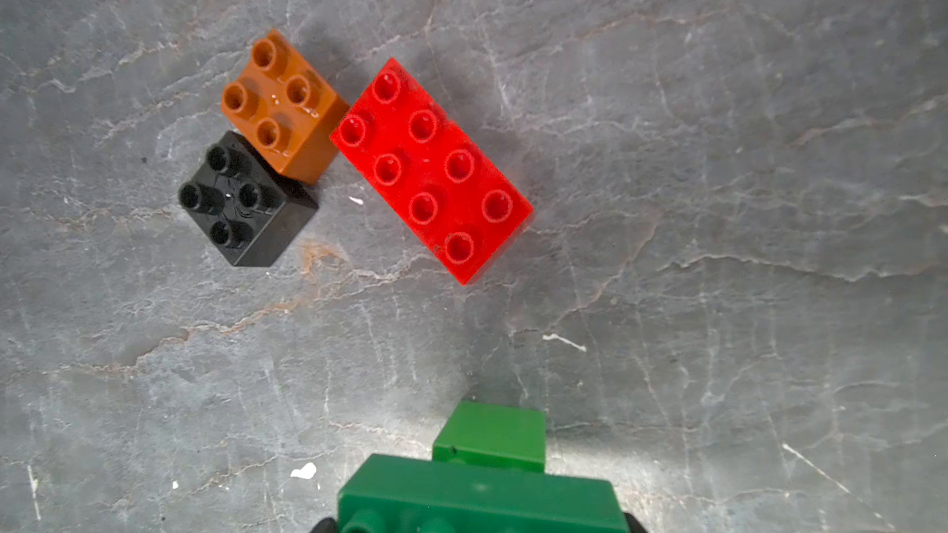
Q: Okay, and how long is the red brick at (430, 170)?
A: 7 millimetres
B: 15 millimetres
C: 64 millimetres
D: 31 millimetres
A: C
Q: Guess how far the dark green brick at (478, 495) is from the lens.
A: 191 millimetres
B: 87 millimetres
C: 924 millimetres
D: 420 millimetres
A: B
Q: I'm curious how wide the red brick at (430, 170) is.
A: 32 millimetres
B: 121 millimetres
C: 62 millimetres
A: A
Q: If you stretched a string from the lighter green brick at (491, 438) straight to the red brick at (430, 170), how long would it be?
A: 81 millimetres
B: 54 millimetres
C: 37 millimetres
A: A
